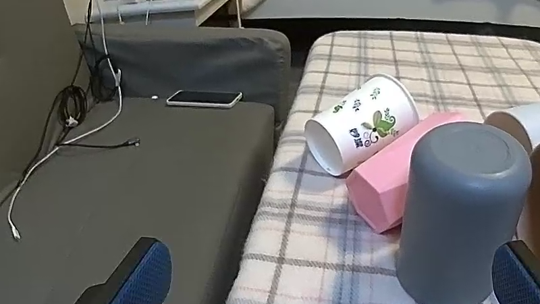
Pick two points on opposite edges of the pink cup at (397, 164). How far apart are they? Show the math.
True size ≈ 9.6 cm
Endpoints: (362, 218), (430, 115)
Size in the image = sqrt((430 - 362)^2 + (218 - 115)^2) = 123 px
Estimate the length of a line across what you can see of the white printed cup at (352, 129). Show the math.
True size ≈ 10.0 cm
Endpoints: (313, 156), (408, 92)
Size in the image = sqrt((408 - 313)^2 + (156 - 92)^2) = 115 px
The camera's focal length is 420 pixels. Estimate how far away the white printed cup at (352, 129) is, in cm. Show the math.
Depth = focal length * true size / size in the image = 420 * 10.0 / 115 = 36.5 cm
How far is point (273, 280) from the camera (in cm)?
26.2
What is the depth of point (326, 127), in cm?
33.1
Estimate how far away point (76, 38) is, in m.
0.846
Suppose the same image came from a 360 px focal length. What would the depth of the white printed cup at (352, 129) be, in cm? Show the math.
Depth = focal length * true size / size in the image = 360 * 10.0 / 115 = 31.3 cm
